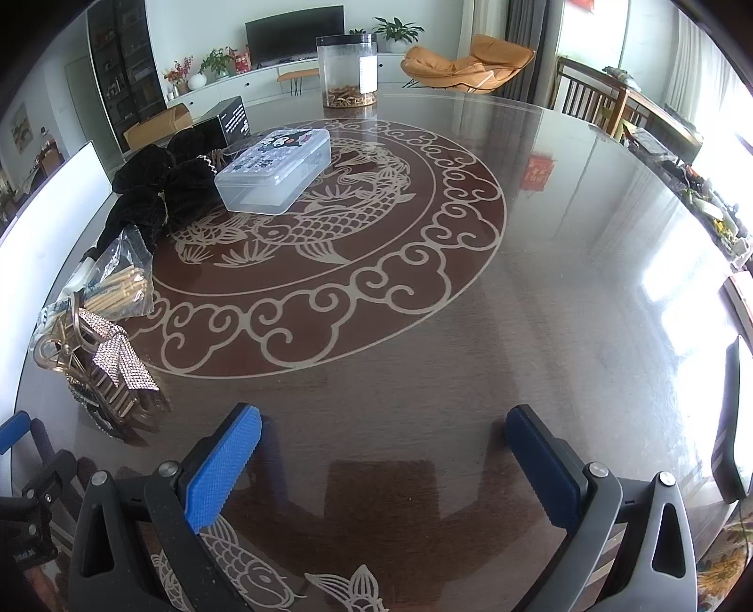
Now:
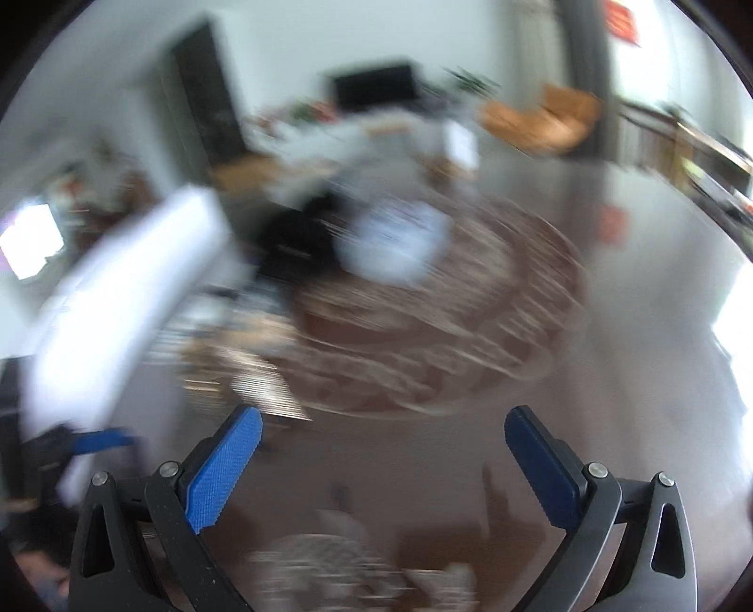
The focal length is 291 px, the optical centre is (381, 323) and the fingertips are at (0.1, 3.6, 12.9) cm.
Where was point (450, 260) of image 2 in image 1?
[344, 187]
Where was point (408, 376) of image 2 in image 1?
[284, 323]
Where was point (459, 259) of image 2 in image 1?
[356, 186]
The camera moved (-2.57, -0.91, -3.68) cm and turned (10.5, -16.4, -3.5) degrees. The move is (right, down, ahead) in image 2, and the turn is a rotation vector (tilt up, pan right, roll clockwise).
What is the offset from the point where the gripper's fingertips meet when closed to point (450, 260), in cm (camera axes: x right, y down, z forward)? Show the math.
Match in image 1: (344, 187)
Lens distortion: too large to triangulate
Depth by eye: about 26.9 cm
Right of the camera: about 6.6 cm
Down from the camera: about -6.0 cm
From the fingertips = (right, down, depth) - fingertips = (6.6, -6.0, 26.9) - (0.1, 3.6, 12.9) = (6.5, -9.6, 14.0) cm
Would closing now pinch that exact spot? no
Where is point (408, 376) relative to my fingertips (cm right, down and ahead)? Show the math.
Match in image 1: (284, 323)
Lens distortion: too large to triangulate
Depth by eye: about 19.0 cm
Right of the camera = (x - centre x) * depth / focal length = (408 - 381) * 19.0 / 291 = 1.8 cm
Down from the camera = (y - centre y) * depth / focal length = (376 - 323) * 19.0 / 291 = 3.5 cm
From the fingertips = (right, down, depth) - fingertips = (1.8, 3.5, 19.0) - (0.1, 3.6, 12.9) = (1.7, -0.1, 6.1) cm
Would closing now pinch that exact spot? no
